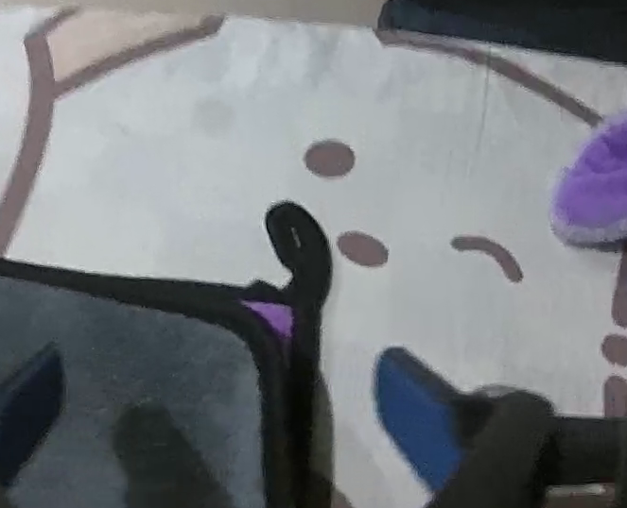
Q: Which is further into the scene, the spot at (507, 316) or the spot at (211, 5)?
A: The spot at (211, 5)
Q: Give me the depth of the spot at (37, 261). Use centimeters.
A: About 23.1 centimeters
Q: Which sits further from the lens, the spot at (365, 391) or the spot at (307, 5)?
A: The spot at (307, 5)
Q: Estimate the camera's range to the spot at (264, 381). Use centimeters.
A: About 18.9 centimeters
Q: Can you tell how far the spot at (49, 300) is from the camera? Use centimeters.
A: About 21.5 centimeters
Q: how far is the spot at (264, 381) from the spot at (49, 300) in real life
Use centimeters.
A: About 7.8 centimeters
